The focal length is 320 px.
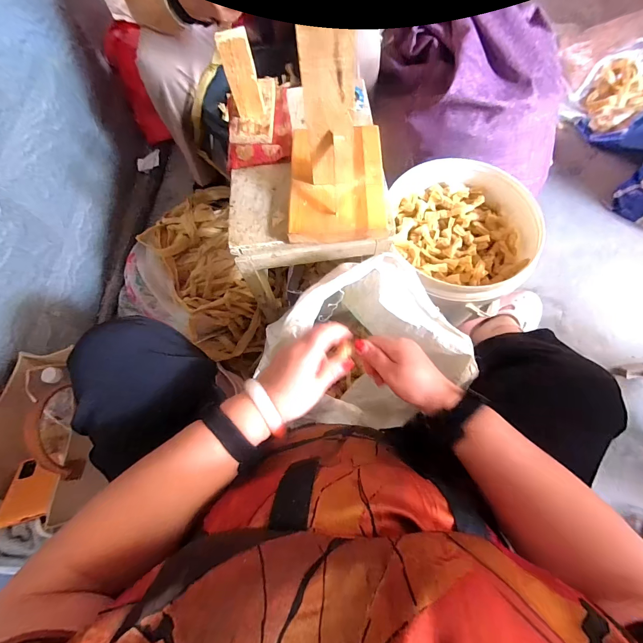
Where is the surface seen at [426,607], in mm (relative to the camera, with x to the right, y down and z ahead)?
(55, 150, 167)

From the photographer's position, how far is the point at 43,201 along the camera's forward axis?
2.550 feet

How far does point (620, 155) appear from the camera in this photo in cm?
101.1

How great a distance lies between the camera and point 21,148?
723 millimetres

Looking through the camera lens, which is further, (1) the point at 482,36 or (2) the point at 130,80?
(2) the point at 130,80

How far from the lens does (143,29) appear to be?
2.220 feet

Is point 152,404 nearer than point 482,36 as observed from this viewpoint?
Yes

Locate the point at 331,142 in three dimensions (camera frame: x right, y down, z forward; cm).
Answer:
(1.3, -23.1, 41.1)

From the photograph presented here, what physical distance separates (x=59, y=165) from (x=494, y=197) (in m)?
1.058

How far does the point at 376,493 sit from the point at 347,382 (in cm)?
42.3

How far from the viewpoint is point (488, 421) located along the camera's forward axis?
1.069 ft

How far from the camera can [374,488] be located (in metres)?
0.272

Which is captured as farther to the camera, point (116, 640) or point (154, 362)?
point (154, 362)

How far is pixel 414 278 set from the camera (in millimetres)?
456

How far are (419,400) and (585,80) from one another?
4.916 feet

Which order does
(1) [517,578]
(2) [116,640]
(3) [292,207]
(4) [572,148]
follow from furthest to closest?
(4) [572,148] > (3) [292,207] > (1) [517,578] > (2) [116,640]

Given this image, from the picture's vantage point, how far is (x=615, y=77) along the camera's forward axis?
1103 millimetres

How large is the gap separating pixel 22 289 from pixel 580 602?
1001 millimetres

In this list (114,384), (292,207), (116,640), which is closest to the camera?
(116,640)

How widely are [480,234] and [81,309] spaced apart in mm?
1013

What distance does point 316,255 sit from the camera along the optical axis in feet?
1.701

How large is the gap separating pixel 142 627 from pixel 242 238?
423 mm

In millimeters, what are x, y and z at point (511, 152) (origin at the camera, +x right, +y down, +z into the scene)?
(437, -388, 735)
